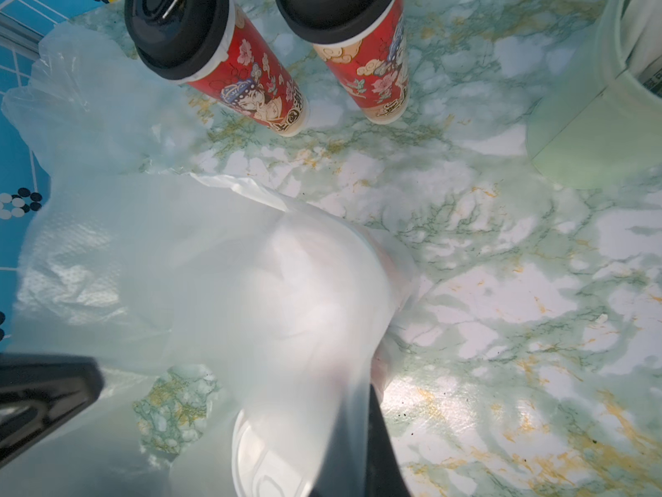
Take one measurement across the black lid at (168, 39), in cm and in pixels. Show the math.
Physical span ≈ 6.7 cm
Edges: (133, 39), (221, 39)
Span in the image = 221 - 133 = 88 px
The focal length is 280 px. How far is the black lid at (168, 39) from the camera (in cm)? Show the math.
Distance from the camera = focal length × physical span / span in the image = 280 × 6.7 / 88 = 21.3 cm
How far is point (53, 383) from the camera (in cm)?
10.2
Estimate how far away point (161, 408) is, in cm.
41.5
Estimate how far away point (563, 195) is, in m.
0.28
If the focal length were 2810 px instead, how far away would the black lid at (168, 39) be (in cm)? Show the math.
Distance from the camera = focal length × physical span / span in the image = 2810 × 6.7 / 88 = 213.9 cm
